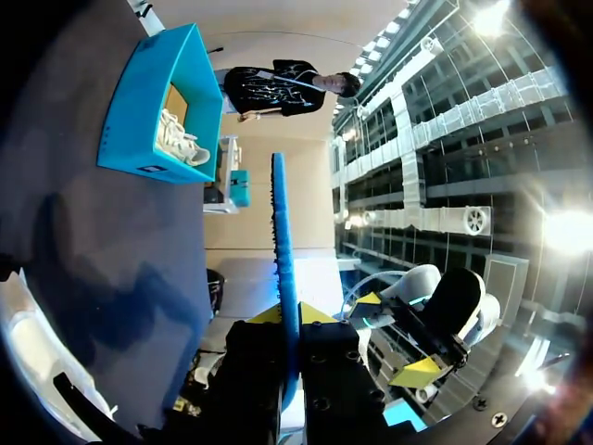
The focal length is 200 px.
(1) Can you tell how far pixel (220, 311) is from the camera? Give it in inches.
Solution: 79.5in
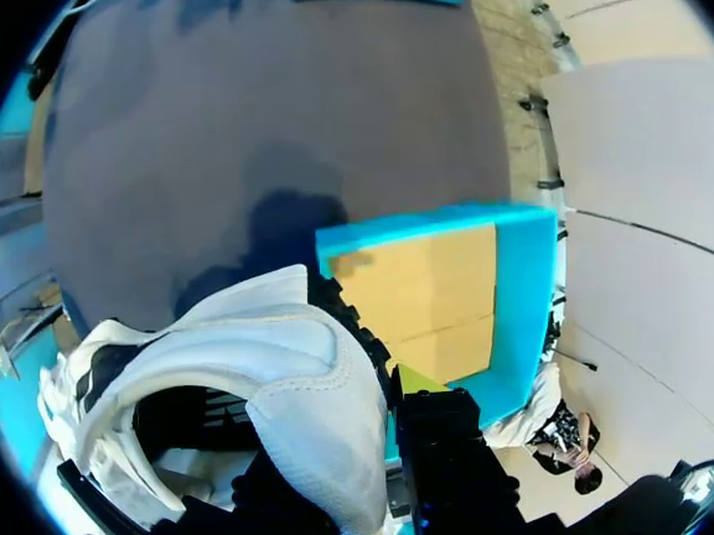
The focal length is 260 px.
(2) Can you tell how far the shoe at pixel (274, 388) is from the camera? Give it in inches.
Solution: 2.8in
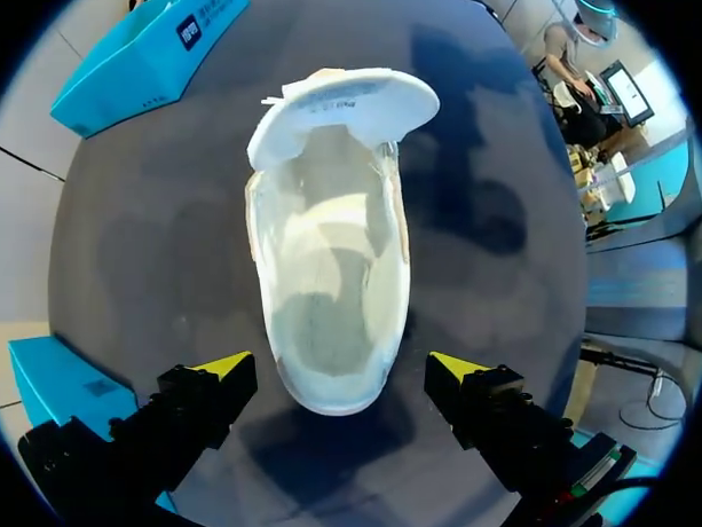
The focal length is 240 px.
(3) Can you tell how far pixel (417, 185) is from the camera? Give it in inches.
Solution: 9.2in
